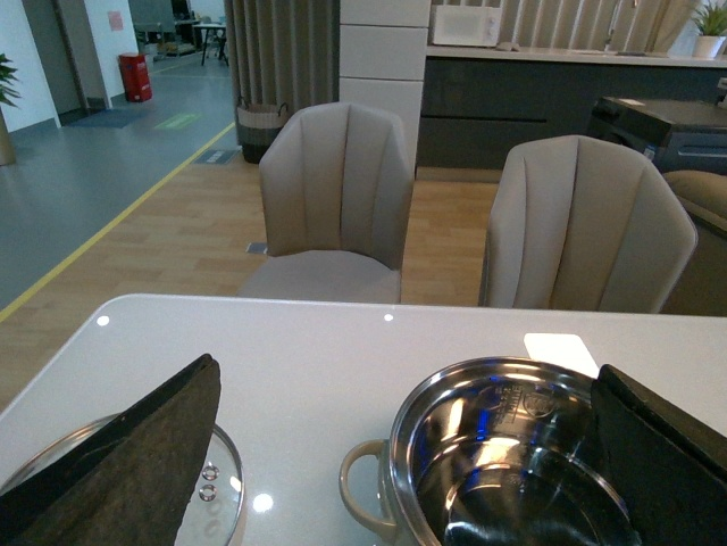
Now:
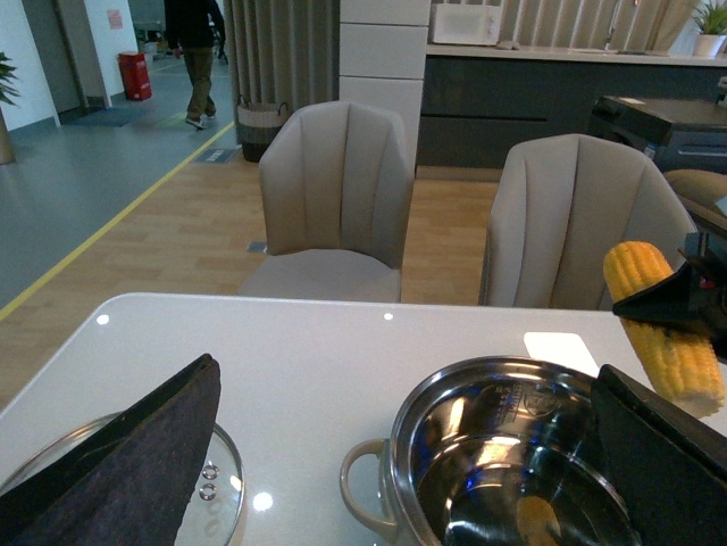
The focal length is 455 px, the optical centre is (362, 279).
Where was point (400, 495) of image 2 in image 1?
[399, 496]
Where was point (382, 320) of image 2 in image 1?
[382, 321]
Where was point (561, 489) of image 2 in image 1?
[561, 490]
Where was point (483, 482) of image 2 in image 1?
[482, 483]
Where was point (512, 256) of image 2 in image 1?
[512, 257]
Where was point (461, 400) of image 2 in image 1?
[460, 401]
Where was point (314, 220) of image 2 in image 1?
[314, 221]
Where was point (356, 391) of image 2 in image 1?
[355, 392]
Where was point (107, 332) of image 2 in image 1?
[107, 333]
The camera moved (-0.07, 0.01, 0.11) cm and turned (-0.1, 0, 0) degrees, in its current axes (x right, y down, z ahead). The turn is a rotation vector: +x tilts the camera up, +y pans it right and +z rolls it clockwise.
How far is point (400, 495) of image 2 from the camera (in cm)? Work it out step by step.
Same point in image 1: (399, 496)
Lens distortion: small
With the camera's turn undone = (399, 496) rotated by (0.1, 0, 0) degrees = (399, 495)
Parallax in x = 399 − 400 = -1 px, too small to triangulate
Depth by eye ≈ 31.8 cm
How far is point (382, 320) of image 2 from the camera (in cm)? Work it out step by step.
Same point in image 1: (382, 321)
Lens distortion: small
With the camera's turn undone = (382, 321) rotated by (0.1, 0, 0) degrees = (382, 320)
Parallax in x = 382 − 382 = 0 px, too small to triangulate
Depth by eye ≈ 74.1 cm
